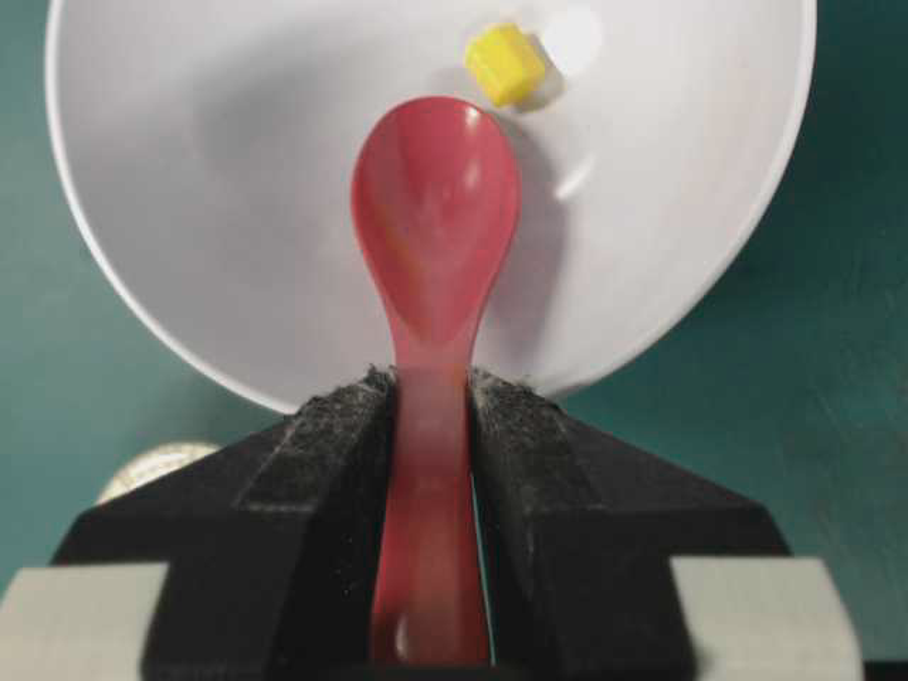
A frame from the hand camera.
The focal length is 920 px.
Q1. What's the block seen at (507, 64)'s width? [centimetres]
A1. 1.4

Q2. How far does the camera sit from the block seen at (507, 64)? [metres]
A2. 0.204

